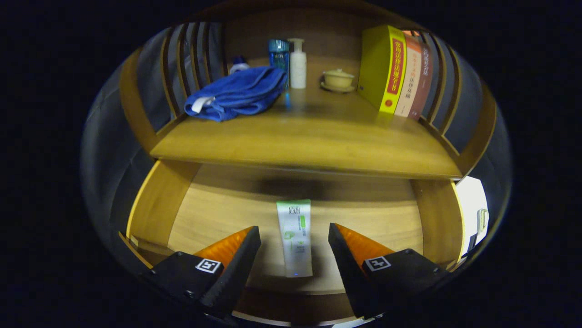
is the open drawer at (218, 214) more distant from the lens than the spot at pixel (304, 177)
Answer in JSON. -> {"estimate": false}
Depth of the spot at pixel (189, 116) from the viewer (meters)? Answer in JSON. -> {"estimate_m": 0.26}
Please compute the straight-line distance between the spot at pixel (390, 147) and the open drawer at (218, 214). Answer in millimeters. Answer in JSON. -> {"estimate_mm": 307}
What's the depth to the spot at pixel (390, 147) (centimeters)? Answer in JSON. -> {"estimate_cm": 17}
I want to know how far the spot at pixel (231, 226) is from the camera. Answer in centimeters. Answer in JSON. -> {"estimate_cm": 22}
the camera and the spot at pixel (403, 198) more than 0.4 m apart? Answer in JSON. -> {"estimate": false}
